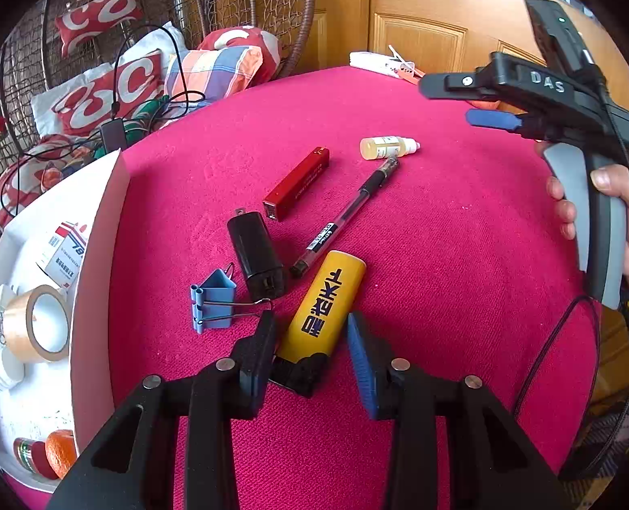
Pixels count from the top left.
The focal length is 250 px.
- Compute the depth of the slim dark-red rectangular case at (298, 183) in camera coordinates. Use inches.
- ~6.8 inches
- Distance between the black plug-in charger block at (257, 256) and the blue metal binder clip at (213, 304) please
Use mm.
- ~32 millimeters
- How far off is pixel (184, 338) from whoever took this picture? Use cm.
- ~11.9 centimeters
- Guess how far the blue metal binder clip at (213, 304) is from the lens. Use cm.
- ~10.9 centimeters
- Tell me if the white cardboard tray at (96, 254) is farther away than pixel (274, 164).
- no
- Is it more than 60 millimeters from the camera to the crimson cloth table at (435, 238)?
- yes
